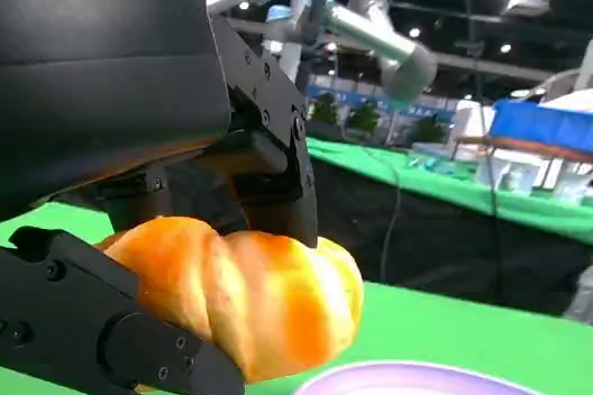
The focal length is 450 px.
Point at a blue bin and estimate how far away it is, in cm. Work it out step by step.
Position in the image: (529, 121)
Edges: (541, 142), (546, 108)
Size in pixels = √((546 − 541)² + (142 − 108)²) = 34 px
Real size ≈ 6.7 cm
Depth = focal length × real size ÷ size in pixels = 450 × 6.7 ÷ 34 = 88.7 cm
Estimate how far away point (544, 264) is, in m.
0.83
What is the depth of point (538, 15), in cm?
474.6
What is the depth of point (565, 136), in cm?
85.2
